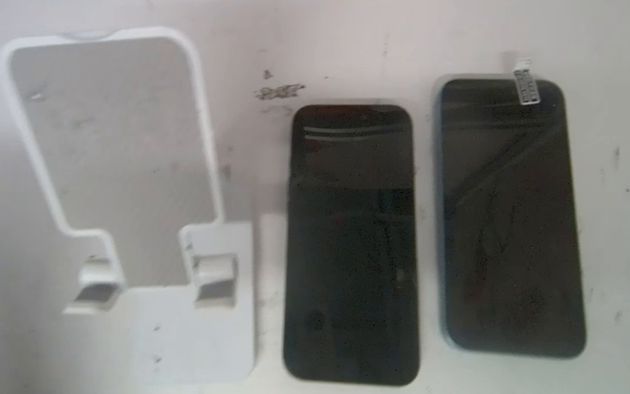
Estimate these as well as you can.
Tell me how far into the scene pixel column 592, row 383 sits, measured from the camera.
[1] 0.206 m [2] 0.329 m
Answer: 1
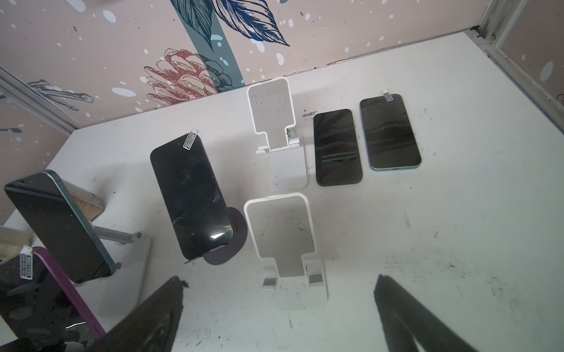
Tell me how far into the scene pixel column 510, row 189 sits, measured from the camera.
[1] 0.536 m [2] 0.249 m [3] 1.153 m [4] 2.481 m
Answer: 2
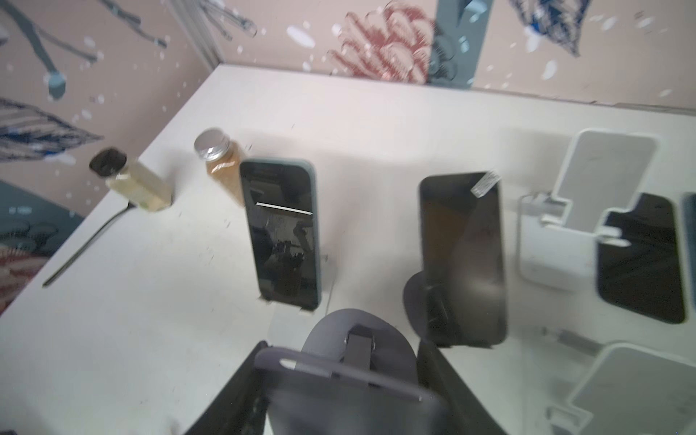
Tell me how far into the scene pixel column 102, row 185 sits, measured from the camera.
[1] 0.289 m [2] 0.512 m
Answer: 2
